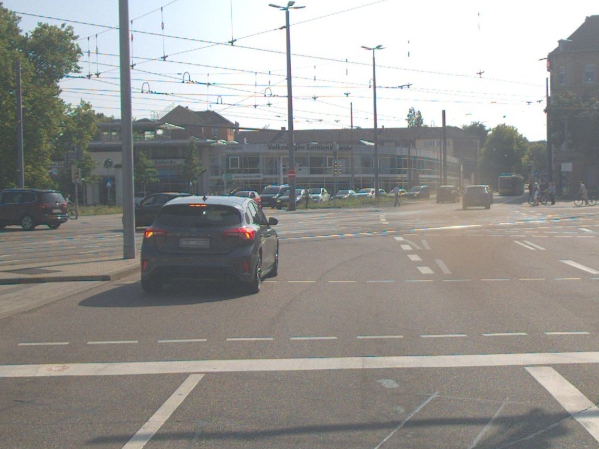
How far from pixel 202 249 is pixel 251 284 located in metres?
0.93

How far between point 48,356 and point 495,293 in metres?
7.13

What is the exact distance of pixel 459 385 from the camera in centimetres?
668

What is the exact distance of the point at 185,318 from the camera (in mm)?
10628

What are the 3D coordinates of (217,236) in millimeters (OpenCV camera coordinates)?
(-1159, 153, 12163)

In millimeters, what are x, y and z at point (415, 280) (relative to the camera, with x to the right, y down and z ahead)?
(2060, 951, 15007)

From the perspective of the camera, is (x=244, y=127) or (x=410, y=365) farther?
(x=244, y=127)

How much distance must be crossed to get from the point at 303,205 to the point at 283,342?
55.4 metres

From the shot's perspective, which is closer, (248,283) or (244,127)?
(248,283)

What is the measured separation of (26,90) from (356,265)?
203 ft

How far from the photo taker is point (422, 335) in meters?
9.05

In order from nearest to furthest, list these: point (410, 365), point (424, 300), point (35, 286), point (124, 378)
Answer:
point (124, 378) → point (410, 365) → point (424, 300) → point (35, 286)

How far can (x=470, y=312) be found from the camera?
427 inches

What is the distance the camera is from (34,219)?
37.5 meters

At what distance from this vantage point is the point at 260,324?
9.98 m

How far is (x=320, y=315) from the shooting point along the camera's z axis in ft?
35.1

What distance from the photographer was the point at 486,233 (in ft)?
89.7

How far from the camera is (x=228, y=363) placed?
7634mm

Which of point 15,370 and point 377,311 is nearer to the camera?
point 15,370

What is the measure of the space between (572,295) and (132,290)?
6.72m

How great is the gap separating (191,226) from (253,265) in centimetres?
104

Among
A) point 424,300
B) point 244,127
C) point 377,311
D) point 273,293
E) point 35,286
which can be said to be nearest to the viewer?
point 377,311

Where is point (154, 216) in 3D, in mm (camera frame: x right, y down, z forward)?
(-2085, -111, 12430)
